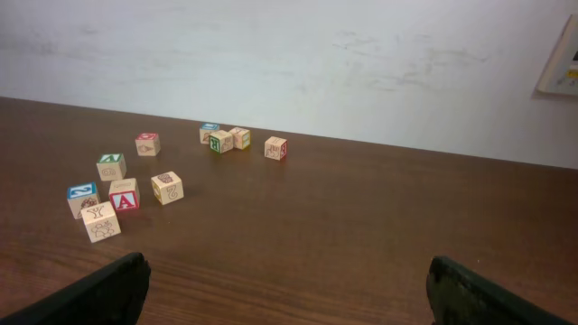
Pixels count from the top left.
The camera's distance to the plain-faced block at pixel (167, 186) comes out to three hundred eighty-six millimetres.
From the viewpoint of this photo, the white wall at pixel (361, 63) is five hundred fifty millimetres away.
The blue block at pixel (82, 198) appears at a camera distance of three hundred fifty millimetres.
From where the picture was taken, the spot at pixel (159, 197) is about three hundred ninety-two millimetres away.
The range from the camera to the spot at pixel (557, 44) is four hundred eighty-four millimetres.
